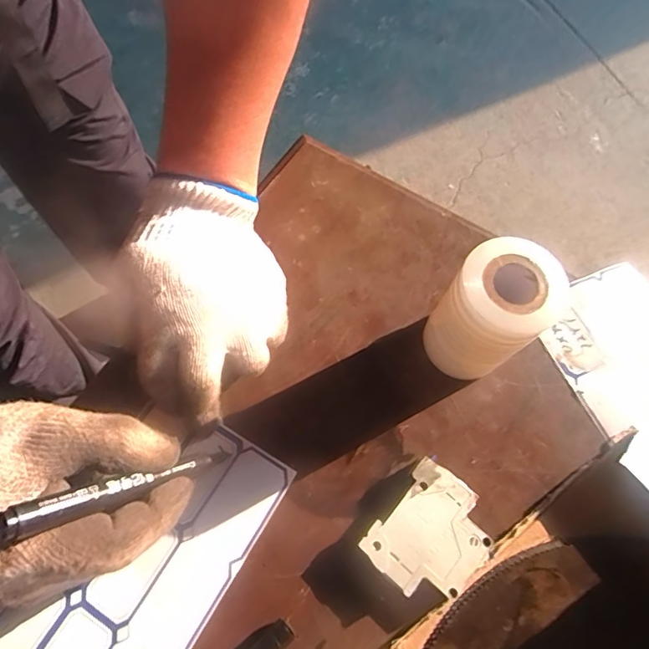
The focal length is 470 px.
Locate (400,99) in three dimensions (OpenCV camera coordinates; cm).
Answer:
(23.1, -68.5, 142.6)

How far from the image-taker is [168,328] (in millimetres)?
286

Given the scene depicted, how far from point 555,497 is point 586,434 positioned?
0.054 m

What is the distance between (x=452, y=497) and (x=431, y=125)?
1315mm

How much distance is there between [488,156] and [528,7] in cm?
59.5

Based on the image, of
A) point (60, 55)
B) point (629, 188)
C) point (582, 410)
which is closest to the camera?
point (582, 410)

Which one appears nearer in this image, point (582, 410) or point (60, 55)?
point (582, 410)

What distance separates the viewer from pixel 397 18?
1.579m

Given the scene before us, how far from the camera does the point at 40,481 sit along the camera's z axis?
0.789ft

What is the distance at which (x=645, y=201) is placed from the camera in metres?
1.321

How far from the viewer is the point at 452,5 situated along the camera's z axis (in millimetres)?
1599

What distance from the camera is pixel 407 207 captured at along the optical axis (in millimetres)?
414

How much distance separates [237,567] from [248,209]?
0.243 meters

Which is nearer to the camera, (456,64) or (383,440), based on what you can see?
(383,440)

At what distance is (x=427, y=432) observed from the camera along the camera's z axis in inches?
13.39

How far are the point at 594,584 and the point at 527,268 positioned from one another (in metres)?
0.209

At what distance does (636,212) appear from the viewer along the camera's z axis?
1294 millimetres

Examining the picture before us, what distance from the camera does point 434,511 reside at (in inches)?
12.03

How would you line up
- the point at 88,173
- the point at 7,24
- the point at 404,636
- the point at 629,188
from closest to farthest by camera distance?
the point at 404,636
the point at 7,24
the point at 88,173
the point at 629,188

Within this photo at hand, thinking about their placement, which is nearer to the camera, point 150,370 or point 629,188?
point 150,370

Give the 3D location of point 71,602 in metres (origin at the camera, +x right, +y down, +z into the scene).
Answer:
(-0.159, 0.174, 0.293)

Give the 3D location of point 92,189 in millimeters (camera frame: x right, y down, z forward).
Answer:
(-375, -218, 756)

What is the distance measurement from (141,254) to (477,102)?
1444 millimetres
